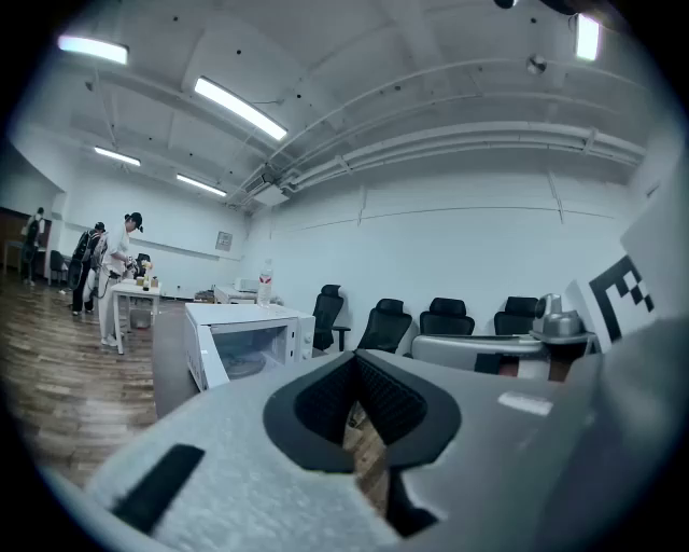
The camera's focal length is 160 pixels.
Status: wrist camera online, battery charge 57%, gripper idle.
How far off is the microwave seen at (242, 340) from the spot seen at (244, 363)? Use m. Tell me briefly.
I get 0.15m.
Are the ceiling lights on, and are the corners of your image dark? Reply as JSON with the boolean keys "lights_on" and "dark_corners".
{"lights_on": true, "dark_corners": true}
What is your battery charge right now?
My battery charge is 57%.
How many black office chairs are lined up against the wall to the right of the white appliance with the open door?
Four chairs
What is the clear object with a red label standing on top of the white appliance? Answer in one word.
Bottle
